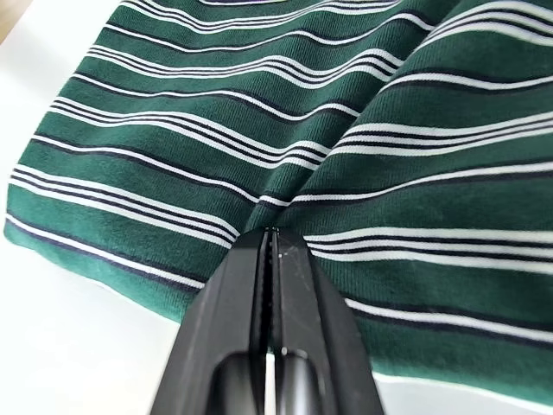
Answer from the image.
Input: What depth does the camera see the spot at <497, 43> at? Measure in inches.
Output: about 3.7 inches
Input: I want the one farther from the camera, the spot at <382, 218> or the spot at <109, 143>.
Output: the spot at <109, 143>
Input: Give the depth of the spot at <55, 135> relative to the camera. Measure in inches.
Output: about 5.1 inches
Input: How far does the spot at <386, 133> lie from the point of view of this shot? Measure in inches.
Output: about 3.8 inches
